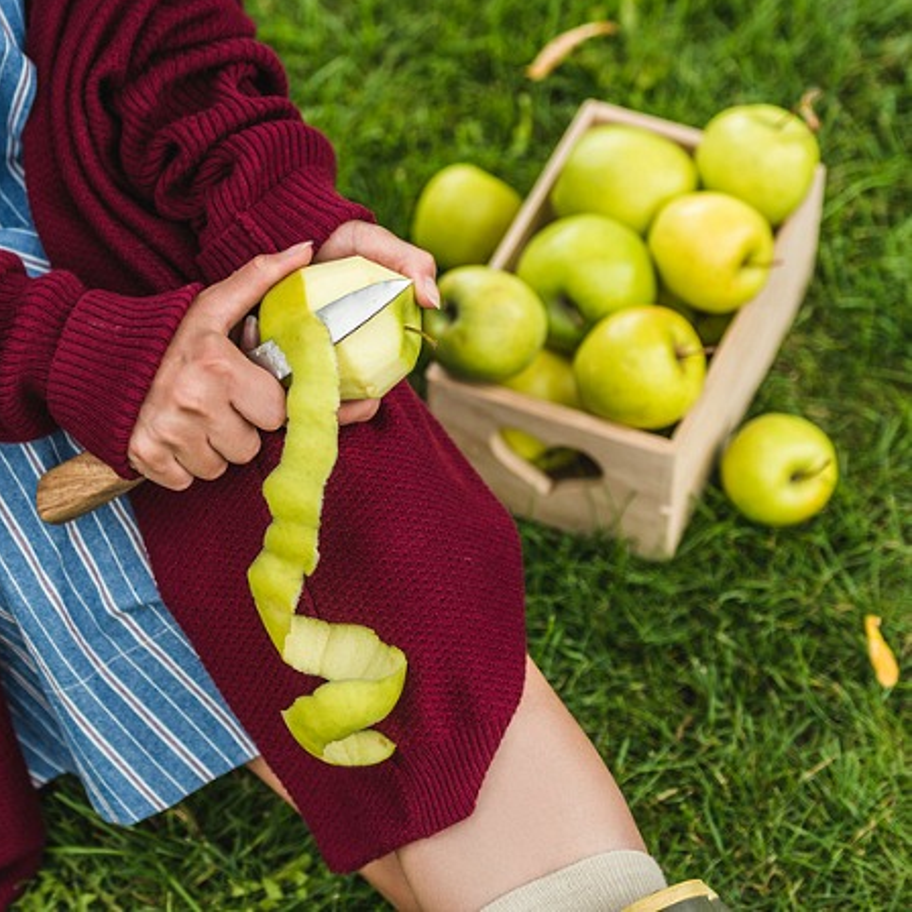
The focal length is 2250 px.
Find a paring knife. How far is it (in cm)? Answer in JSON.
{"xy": [108, 485], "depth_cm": 102.0}
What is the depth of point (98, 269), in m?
1.099
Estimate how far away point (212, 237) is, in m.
1.070
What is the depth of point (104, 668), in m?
1.084
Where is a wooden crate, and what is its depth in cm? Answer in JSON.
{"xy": [628, 454], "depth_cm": 125.3}
